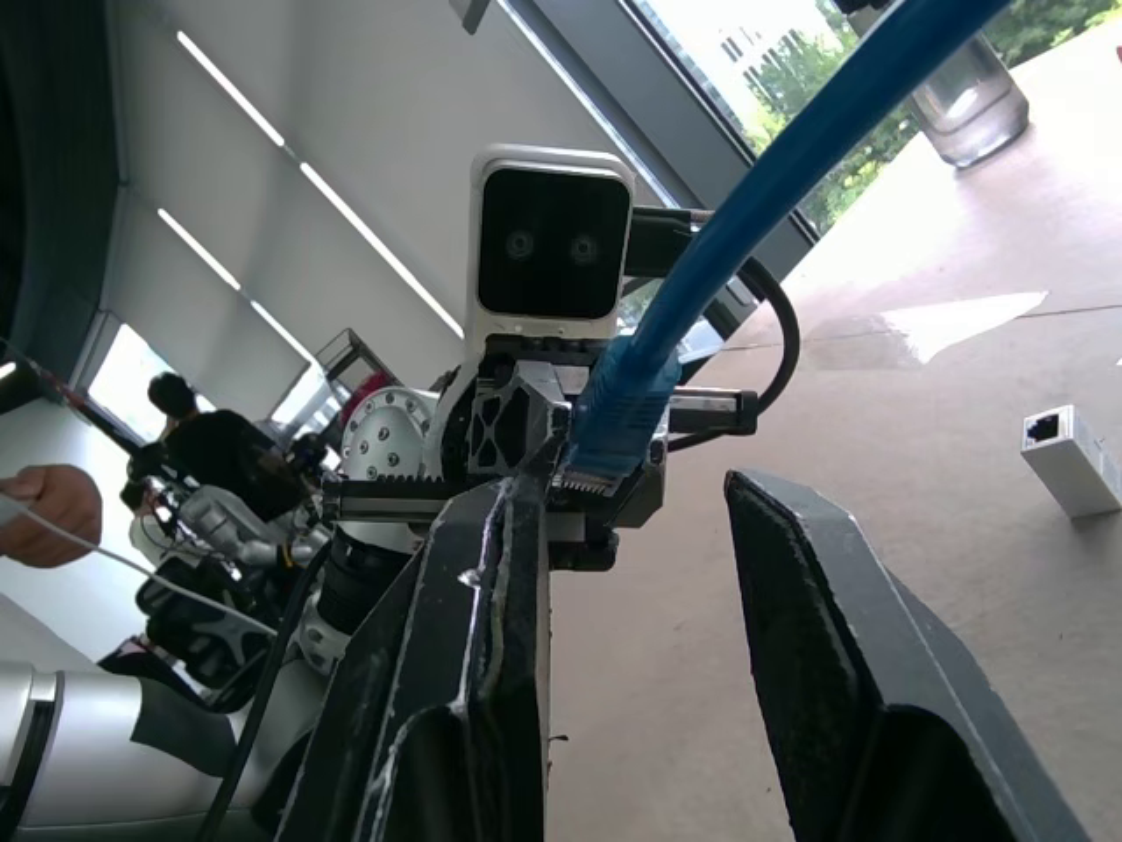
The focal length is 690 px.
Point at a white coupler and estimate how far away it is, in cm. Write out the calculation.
Pixel: (1070, 462)
Opposite edges: (1036, 415), (1109, 513)
Apparent size = sqrt((1109 - 1036)^2 + (513 - 415)^2) = 122 px
Actual size ≈ 4.0 cm
Distance from the camera = focal length * actual size / apparent size = 690 * 4.0 / 122 = 22.6 cm
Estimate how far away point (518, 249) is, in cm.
19.1
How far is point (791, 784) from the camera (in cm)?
7.4
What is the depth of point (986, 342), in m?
0.364
